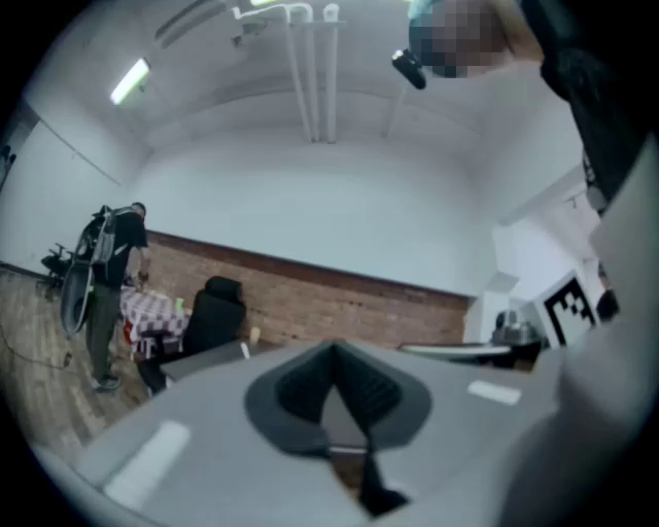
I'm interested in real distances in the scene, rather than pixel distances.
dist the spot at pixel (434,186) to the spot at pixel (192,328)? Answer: 244 centimetres.
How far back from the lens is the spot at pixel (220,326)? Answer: 95 centimetres.
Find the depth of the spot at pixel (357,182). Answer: 125 centimetres.
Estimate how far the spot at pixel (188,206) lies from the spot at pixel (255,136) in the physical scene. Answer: 111 centimetres.
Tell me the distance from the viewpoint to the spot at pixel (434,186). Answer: 126 centimetres.
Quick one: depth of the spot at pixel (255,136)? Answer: 144 centimetres.
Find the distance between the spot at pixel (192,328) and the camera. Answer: 91 centimetres.
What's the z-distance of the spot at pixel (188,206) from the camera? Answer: 123 centimetres.
